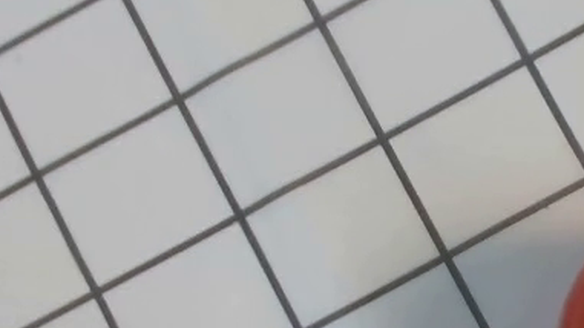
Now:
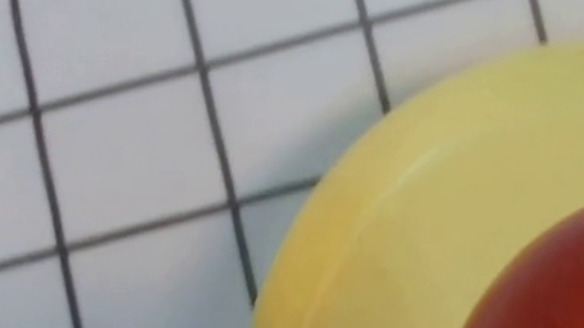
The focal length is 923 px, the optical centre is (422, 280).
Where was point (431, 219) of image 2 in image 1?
out of view
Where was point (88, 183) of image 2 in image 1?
out of view
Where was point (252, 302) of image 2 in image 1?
out of view
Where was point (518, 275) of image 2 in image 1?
moved
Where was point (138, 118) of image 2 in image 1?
out of view
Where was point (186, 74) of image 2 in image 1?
out of view
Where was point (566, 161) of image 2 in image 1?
out of view
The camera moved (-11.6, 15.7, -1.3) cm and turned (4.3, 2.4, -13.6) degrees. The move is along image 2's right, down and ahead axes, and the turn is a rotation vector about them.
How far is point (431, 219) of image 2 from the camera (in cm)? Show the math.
In image 1: out of view, so can't triangulate
Depth ≈ 26.0 cm
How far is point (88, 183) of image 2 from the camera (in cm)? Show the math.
In image 1: out of view, so can't triangulate
Depth ≈ 26.9 cm
